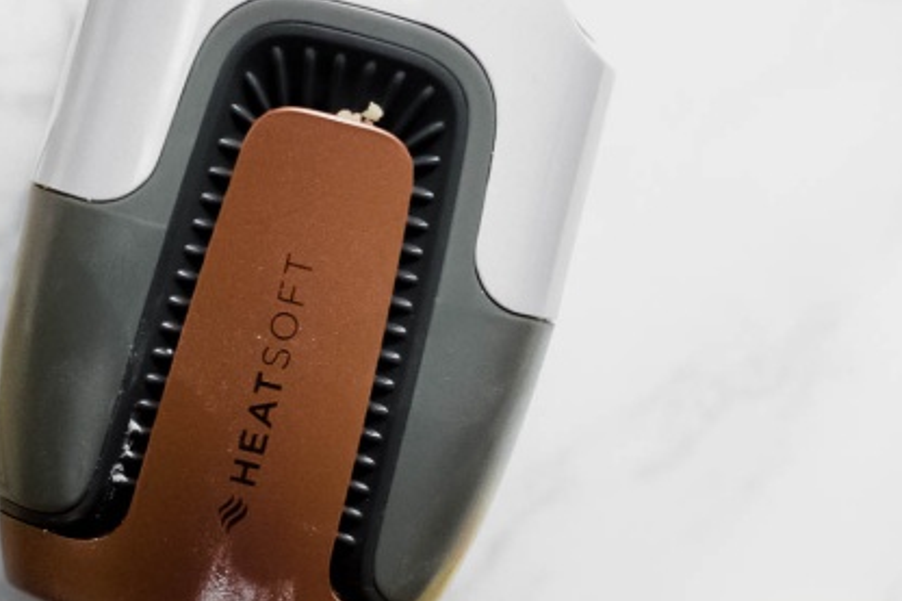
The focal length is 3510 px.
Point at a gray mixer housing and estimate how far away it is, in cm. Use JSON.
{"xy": [129, 280], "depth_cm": 59.2}
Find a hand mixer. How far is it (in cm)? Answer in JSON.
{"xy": [233, 478], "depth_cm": 58.8}
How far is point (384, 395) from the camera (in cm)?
59.5
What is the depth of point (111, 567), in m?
0.594
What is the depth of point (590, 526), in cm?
69.6
